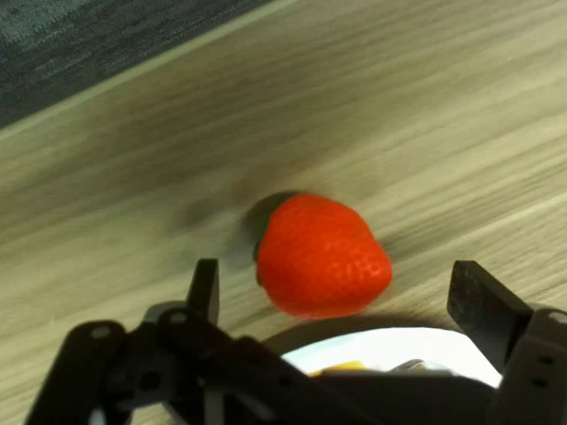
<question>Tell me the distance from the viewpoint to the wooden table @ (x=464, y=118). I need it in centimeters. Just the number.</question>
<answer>17.8</answer>
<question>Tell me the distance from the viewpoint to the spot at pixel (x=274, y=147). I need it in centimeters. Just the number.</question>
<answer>16.2</answer>
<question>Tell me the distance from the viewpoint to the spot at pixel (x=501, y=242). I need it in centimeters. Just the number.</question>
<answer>21.8</answer>
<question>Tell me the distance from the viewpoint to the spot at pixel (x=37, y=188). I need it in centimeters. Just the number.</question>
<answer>14.6</answer>
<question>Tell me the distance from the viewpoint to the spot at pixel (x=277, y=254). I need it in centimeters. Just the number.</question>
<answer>14.4</answer>
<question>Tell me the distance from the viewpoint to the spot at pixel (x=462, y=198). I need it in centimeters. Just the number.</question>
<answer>19.8</answer>
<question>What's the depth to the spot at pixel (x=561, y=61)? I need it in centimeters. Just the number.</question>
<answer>17.7</answer>
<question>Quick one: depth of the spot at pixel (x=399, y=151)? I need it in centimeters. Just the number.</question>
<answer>17.8</answer>
